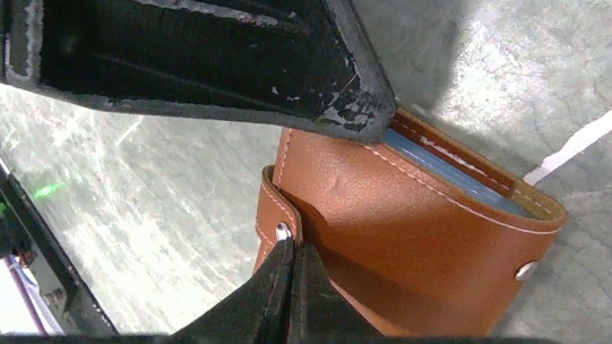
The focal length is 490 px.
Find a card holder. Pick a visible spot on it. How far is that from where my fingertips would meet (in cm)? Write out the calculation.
Where the fingertips would meet: pixel (295, 252), depth ~ 14.9 cm
Card holder: pixel (430, 229), depth ~ 12.4 cm
Forward = object depth - fingertip depth = 12.4 - 14.9 = -2.5 cm
Right of the fingertips ~ 3.5 cm
Down from the fingertips ~ -0.9 cm
Straight-line distance = sqrt(forward**2 + right**2 + down**2) = sqrt((-2.5)**2 + 3.5**2 + (-0.9)**2) = 4.4 cm
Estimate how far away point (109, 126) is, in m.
0.26
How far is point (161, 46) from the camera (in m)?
0.10
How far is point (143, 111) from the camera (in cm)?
10.3
